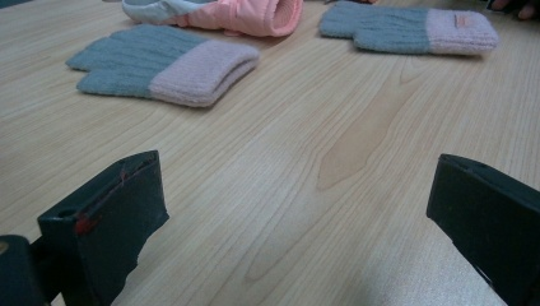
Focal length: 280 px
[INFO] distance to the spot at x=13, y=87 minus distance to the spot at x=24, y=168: 2.5 inches
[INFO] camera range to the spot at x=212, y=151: 6.7 inches
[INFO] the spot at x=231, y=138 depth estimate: 7.0 inches
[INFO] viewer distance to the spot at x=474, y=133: 7.0 inches
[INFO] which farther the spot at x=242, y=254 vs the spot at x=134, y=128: The spot at x=134, y=128
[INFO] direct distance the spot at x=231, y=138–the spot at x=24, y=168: 4.8 inches
